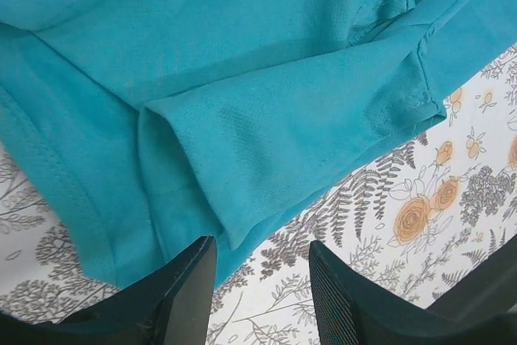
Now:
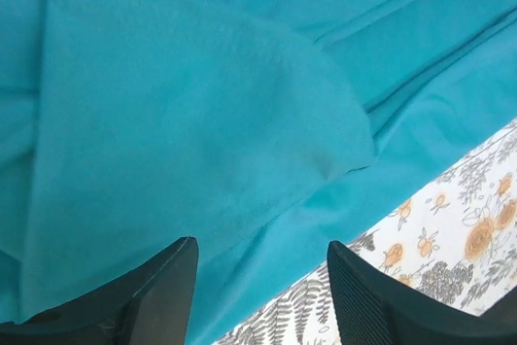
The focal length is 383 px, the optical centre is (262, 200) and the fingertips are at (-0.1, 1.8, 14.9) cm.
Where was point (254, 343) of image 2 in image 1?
[317, 233]
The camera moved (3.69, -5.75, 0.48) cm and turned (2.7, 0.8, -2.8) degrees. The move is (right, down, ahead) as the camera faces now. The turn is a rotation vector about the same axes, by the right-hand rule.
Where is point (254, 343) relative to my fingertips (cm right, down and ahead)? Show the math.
Same point in image 1: (317, 233)
Lens distortion: small
With the camera's turn undone = (317, 233) rotated by (-2.7, -0.8, 2.8) degrees = (310, 254)
Shift in y = 254 - 343 = -89 px
Pixels from centre = 254 - 200 = 54 px
Depth = (focal length * move down - pixels from centre * move ahead) / shift = (383 * (-5.75) - 54 * 0.48) / (-89) = (-2202.25 - 25.92) / (-89) = -2228.17 / (-89) = 25.0 cm
Right of the camera = (x - centre x) * depth / focal length = (254 - 262) * 25.0 / 383 = -0.5 cm
Down from the camera = (y - centre y) * depth / focal length = (343 - 200) * 25.0 / 383 = 9.3 cm
From the fingertips = (right, down, depth) - fingertips = (-0.5, 9.3, 25.0) - (-0.1, 1.8, 14.9) = (-0.4, 7.5, 10.1) cm
Between the fingers? no
